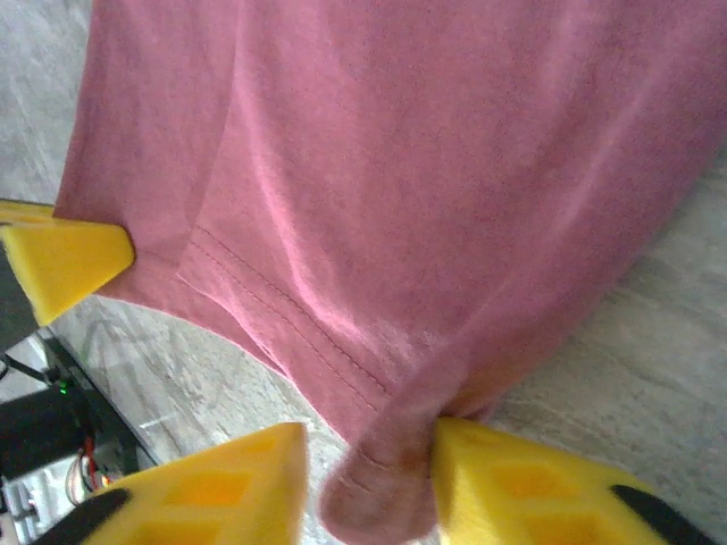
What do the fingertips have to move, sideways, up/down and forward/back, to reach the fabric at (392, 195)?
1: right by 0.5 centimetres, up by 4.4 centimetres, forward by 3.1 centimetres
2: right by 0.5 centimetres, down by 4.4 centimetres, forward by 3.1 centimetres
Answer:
1
